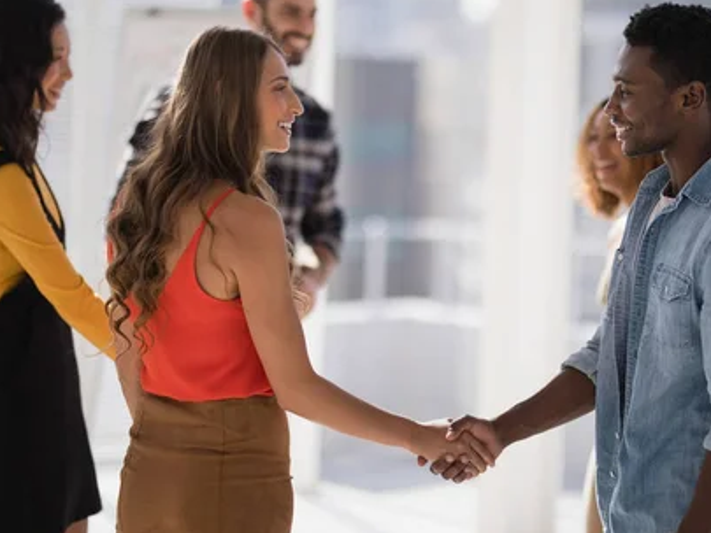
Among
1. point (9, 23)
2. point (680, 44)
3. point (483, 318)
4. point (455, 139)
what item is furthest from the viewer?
point (455, 139)

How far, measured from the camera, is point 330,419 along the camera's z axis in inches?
96.9

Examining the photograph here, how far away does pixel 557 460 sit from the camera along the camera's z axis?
5.21 meters

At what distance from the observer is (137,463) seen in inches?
93.1

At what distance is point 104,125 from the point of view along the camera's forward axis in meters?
5.76

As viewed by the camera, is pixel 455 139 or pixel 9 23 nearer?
pixel 9 23

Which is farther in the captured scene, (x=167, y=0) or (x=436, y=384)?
(x=436, y=384)

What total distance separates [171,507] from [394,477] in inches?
156

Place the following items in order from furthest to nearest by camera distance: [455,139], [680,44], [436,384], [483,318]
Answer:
1. [455,139]
2. [436,384]
3. [483,318]
4. [680,44]

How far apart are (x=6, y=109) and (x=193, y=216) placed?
0.93 meters

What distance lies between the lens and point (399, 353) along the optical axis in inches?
324

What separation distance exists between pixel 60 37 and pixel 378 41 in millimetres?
6614

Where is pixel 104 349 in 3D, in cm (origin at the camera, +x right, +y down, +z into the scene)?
(-51, 17, 292)

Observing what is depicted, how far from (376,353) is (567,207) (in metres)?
3.17

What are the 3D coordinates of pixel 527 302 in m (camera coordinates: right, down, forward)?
(0.62, 0.13, 5.09)

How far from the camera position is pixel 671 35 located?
2.04 meters

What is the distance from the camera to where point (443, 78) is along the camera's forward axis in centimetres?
1023

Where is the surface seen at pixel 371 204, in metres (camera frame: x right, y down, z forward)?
(0.13, -0.49, 11.19)

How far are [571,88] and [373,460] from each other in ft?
7.29

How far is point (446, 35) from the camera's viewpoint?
32.2 feet

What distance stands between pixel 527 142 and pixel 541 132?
0.23 ft

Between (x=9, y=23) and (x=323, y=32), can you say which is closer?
(x=9, y=23)

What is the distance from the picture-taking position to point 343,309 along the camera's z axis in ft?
27.2
